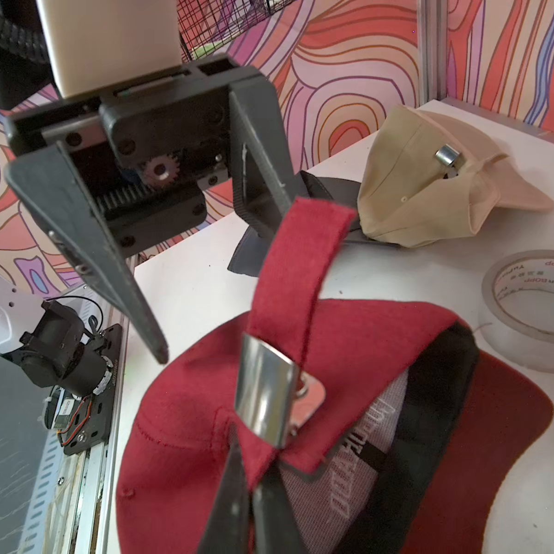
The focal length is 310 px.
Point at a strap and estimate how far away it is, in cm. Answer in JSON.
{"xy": [292, 250], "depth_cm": 8.0}
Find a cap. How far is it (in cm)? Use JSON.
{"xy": [418, 204], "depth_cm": 34.8}
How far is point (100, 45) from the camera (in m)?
0.123
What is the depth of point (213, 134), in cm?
15.1
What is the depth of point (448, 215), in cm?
31.6
